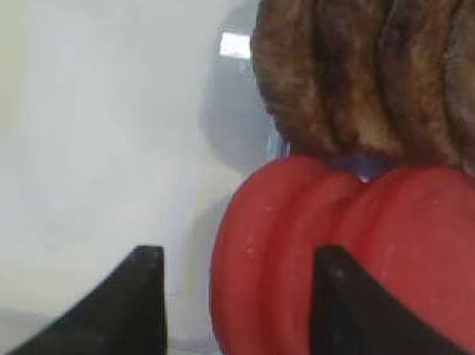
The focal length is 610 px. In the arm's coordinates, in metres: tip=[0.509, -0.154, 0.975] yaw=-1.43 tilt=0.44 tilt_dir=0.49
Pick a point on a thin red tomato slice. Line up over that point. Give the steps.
Thin red tomato slice: pixel (265, 193)
Where the gripper would land: (274, 248)
Offset right in the image ~ -0.004 m
Offset up in the image ~ 0.018 m
Image right, in the arm's axes = (cos(yaw), sin(yaw)) = (cos(-1.43), sin(-1.43)) = (0.140, -0.990)
Image up, in the arm's axes = (-sin(yaw), cos(yaw)) = (0.990, 0.140)
Move = offset right * image right + offset up * image up = -0.004 * (0.140, -0.990) + 0.018 * (0.990, 0.140) = (0.017, 0.006) m
New position = tip + move = (0.509, -0.154) + (0.017, 0.006) = (0.526, -0.148) m
Length of the move = sqrt(0.017**2 + 0.006**2) = 0.018 m
Lined up before the move (within 0.02 m)? 0.018 < 0.02, so yes
